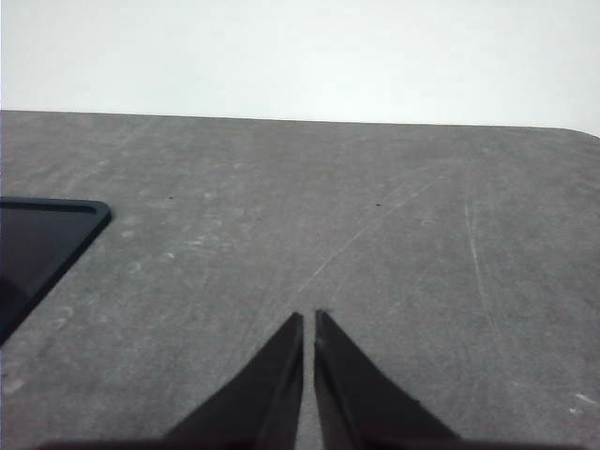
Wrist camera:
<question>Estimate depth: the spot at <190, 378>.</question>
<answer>The depth is 10in.</answer>
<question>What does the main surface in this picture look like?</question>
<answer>It is a flat, dark grey, mottled surface with some faint pale streaks.</answer>
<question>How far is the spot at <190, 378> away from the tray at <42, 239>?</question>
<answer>~9in</answer>
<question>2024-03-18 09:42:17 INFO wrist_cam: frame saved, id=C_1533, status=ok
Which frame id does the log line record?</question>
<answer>The log line records the frame id C_1533.</answer>
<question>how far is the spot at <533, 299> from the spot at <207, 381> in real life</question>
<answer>About 10in.</answer>
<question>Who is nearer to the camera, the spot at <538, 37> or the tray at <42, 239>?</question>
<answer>The tray at <42, 239> is closer to the camera.</answer>
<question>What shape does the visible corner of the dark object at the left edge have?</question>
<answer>Slightly rounded</answer>
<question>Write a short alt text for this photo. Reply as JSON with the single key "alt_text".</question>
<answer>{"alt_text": "A mostly bare, mottled grey surface with a dark tray-like object at the left edge and black gripper fingers at the bottom."}</answer>
